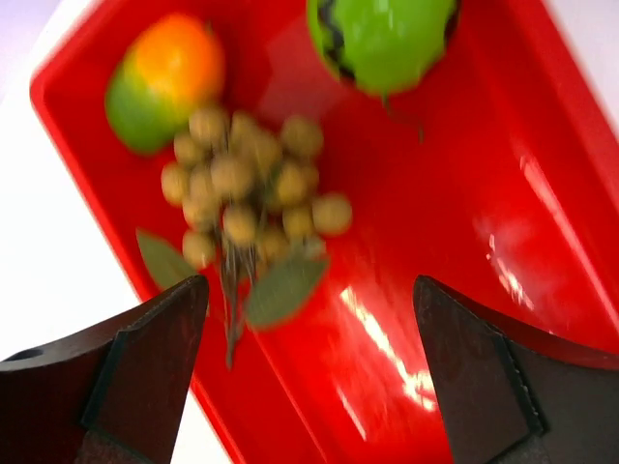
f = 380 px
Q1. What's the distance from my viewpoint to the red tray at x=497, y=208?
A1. 25 cm, roughly.

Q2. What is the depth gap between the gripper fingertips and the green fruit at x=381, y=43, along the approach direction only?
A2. 11 cm from the fingertips.

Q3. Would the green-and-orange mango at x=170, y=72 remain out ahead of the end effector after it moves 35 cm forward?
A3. no

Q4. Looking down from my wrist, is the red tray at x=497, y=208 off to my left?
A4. no

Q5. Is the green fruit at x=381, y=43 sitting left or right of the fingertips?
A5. Pretty sure it's right.

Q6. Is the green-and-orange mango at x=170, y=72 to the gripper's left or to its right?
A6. Left, no doubt.

